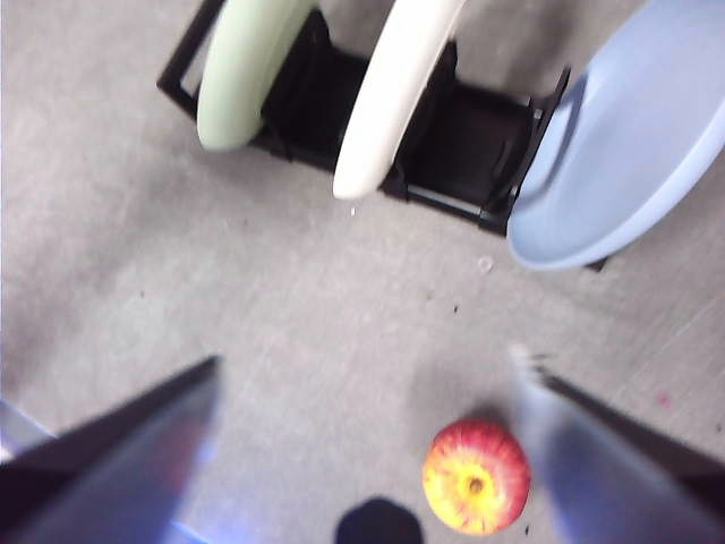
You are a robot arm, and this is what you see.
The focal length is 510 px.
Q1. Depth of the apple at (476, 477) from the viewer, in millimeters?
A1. 60 mm

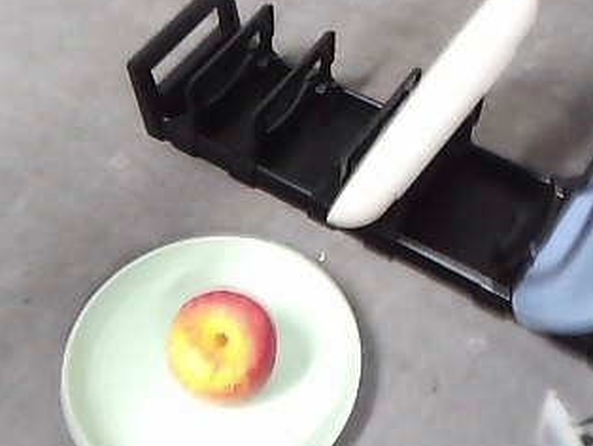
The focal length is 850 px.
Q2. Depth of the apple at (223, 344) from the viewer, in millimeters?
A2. 523 mm

